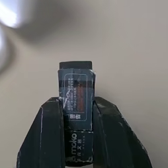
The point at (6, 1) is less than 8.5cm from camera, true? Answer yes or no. No.
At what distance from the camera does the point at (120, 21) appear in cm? Around 18.5cm.
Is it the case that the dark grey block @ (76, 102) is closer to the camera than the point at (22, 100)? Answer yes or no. Yes.
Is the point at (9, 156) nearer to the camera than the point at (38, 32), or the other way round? The point at (9, 156).
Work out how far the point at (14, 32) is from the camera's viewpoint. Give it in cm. Around 17.0cm.
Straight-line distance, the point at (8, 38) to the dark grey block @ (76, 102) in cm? Around 8.3cm.
